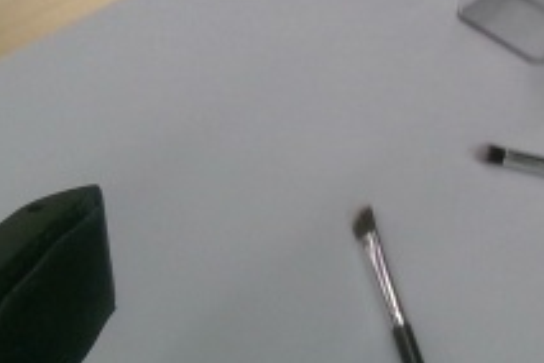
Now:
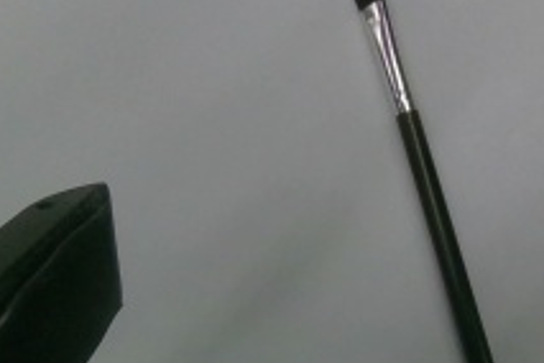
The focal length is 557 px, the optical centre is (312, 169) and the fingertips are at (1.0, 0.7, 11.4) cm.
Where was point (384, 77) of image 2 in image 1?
[379, 296]
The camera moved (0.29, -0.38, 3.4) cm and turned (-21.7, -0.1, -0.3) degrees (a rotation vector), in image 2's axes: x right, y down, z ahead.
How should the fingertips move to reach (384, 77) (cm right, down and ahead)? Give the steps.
Same point in image 1: (379, 296)
Lens distortion: small
With the camera's turn undone = (379, 296) rotated by (21.7, 0.1, 0.3) degrees = (379, 83)
Parallax in y = 83 - 77 = 6 px, too small to triangulate
Depth ≈ 18.4 cm
Right of the camera = (x - centre x) × depth / focal length = (384 - 312) × 18.4 / 557 = 2.4 cm
Down from the camera = (y - centre y) × depth / focal length = (77 - 169) × 18.4 / 557 = -3.0 cm
From the fingertips = (right, down, depth) - fingertips = (2.4, -3.0, 18.4) - (1.0, 0.7, 11.4) = (1.4, -3.7, 7.0) cm
Would the fingertips close on that exact spot? no
